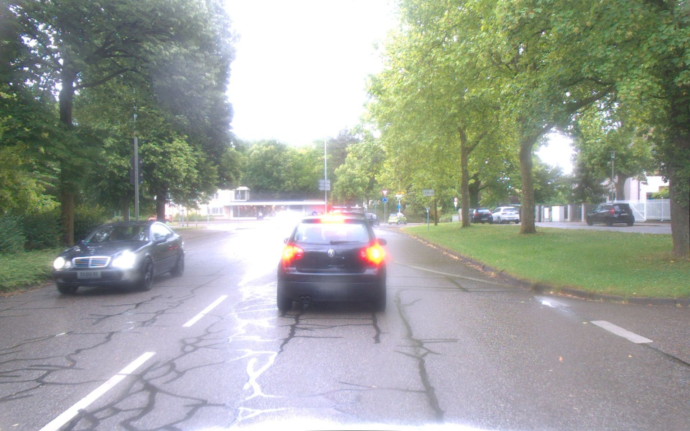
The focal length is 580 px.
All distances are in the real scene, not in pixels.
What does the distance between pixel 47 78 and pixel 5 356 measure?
1932cm

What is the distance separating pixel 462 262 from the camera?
19413mm

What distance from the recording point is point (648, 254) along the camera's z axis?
1443 centimetres

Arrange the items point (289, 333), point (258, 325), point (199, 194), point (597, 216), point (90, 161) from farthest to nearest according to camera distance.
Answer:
point (199, 194) → point (597, 216) → point (90, 161) → point (258, 325) → point (289, 333)

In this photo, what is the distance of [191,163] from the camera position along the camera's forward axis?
140ft

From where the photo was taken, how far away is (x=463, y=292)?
1169 centimetres

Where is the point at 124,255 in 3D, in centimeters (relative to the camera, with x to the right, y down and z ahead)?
(-465, 85, 1193)

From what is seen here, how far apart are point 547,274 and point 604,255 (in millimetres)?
3394

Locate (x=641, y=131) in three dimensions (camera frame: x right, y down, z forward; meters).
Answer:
(6.84, -1.80, 13.64)

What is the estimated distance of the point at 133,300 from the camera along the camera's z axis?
10528mm

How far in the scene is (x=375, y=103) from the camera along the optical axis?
32980 millimetres

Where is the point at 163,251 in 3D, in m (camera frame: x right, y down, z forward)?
(-4.12, 0.82, 12.76)

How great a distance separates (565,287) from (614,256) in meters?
4.11

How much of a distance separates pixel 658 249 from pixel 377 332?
11252 mm

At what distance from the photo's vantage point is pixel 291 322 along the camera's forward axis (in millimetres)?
8173

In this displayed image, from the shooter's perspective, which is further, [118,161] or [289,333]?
[118,161]

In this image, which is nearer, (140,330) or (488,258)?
(140,330)

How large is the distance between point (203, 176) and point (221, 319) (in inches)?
1592

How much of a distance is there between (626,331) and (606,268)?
606 centimetres

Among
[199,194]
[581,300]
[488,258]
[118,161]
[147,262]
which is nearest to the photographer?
[581,300]

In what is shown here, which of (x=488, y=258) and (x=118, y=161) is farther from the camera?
(x=118, y=161)

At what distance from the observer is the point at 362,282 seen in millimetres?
8556

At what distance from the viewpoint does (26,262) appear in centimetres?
1339
